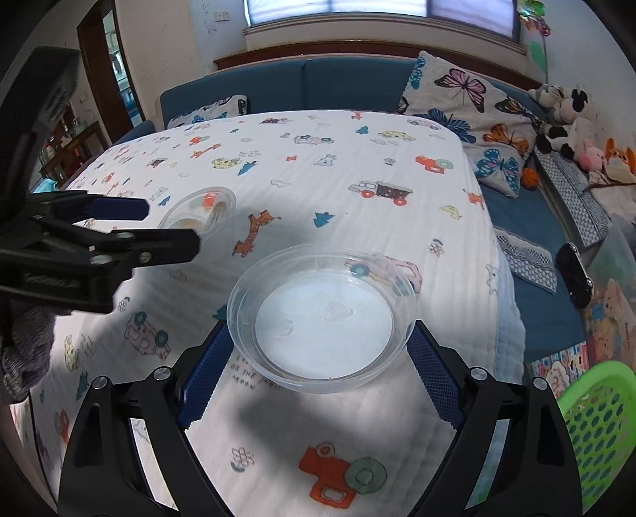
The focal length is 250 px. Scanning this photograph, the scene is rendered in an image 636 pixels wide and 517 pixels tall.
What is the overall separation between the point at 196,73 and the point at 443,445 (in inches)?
71.96

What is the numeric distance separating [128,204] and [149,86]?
1.960 metres

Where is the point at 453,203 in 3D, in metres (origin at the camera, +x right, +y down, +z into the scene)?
(0.120, -0.048, 0.194)

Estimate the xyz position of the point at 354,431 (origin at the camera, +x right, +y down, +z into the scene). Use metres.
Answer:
(0.017, 0.087, 0.098)

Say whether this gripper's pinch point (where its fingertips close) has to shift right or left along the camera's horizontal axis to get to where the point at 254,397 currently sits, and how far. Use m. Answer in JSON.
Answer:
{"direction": "left", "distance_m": 0.036}

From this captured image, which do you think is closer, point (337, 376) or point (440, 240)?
point (337, 376)

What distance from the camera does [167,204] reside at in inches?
9.33

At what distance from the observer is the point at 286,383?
0.106 metres

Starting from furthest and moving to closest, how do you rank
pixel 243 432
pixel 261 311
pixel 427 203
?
pixel 427 203 → pixel 261 311 → pixel 243 432

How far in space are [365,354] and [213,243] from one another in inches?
5.67

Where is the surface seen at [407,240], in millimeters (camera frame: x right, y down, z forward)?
(65, -12, 173)

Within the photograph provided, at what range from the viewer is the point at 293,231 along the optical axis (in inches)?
7.45

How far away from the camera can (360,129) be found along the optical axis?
307mm

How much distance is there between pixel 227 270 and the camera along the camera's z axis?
170mm

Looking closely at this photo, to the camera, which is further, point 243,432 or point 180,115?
point 180,115

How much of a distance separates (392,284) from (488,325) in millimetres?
70

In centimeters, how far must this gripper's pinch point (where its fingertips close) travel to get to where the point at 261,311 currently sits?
4.1

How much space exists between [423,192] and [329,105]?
98.3 cm

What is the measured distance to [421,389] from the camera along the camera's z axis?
107 millimetres

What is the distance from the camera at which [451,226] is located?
0.178 meters

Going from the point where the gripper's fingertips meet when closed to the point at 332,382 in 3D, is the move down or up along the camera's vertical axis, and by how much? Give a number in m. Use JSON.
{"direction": "down", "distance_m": 0.025}

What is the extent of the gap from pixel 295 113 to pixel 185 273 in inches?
13.35

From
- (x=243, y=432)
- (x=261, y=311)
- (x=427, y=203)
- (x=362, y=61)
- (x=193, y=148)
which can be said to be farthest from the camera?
(x=362, y=61)

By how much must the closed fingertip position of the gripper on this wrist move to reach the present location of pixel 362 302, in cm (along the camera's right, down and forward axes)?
(2.4, -0.9, 1.5)

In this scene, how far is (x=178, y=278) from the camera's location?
169 mm

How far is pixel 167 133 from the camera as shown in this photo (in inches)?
17.11
